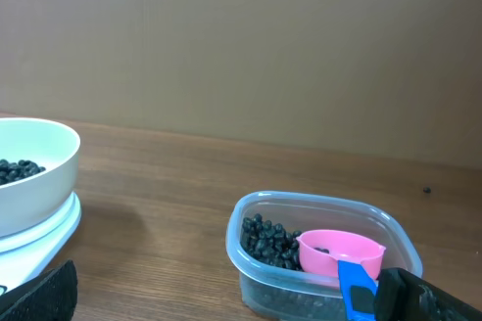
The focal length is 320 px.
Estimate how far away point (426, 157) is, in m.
0.61
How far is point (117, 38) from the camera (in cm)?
56.8
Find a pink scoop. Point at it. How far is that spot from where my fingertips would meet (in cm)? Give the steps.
Where the fingertips would meet: at (231, 282), depth ~ 9.5 cm
Pink scoop: at (351, 248), depth ~ 31.5 cm
Ahead = object depth - fingertip depth = 31.5 - 9.5 = 22.0 cm
Right of the fingertips ~ 11.9 cm
Down from the fingertips ~ 4.7 cm
Distance = sqrt(ahead**2 + right**2 + down**2) = sqrt(22.0**2 + 11.9**2 + 4.7**2) = 25.4 cm
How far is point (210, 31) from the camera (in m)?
0.55
